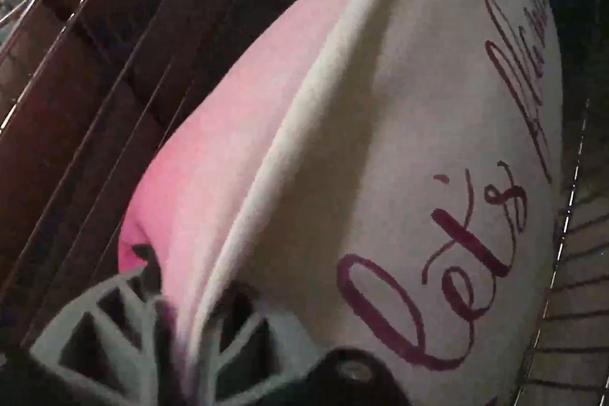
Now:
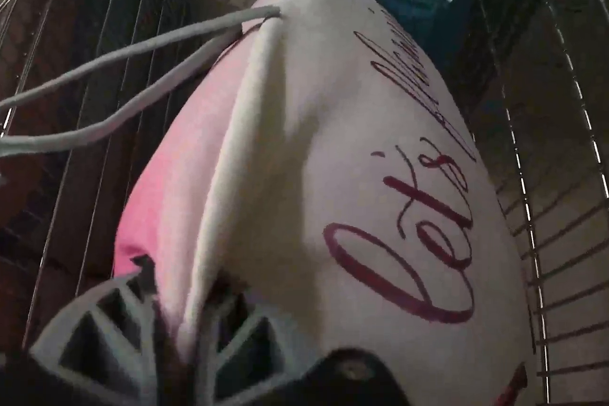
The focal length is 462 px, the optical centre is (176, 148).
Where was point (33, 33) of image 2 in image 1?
out of view
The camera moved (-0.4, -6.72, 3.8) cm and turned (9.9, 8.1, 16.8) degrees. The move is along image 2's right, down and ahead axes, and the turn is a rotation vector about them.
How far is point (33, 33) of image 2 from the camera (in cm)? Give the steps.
Same point in image 1: out of view, so can't triangulate
Depth ≈ 34.2 cm
